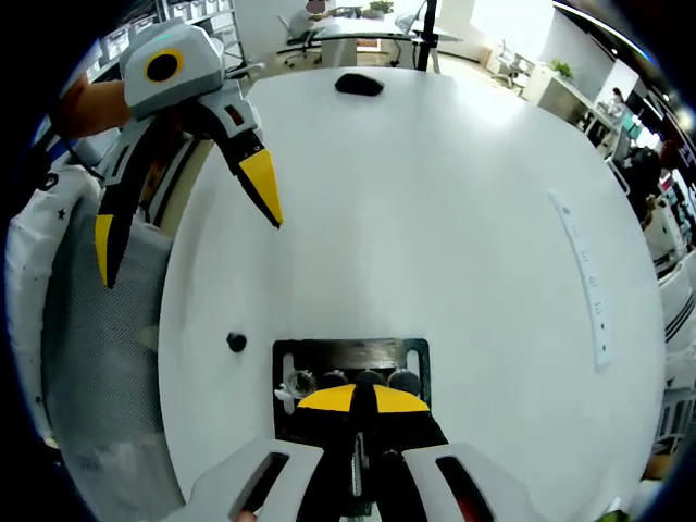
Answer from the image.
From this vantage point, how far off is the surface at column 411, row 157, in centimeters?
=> 27.7
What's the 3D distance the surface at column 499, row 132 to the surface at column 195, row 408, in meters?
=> 0.637
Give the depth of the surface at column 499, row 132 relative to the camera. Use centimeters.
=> 32.5
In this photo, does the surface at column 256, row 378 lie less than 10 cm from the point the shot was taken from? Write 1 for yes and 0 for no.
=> 0
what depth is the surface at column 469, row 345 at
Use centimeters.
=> 19.8
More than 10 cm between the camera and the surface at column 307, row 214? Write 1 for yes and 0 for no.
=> 1
